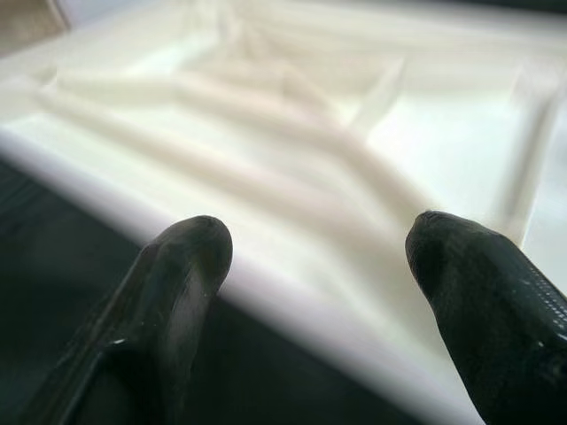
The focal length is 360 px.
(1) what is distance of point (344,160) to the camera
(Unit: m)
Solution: about 0.211 m
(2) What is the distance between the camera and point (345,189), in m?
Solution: about 0.192 m
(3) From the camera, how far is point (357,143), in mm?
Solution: about 223 mm
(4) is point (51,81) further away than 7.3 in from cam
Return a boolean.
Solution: true
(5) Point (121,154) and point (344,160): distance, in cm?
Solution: about 14.6 cm
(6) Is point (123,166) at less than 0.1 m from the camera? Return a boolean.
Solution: false
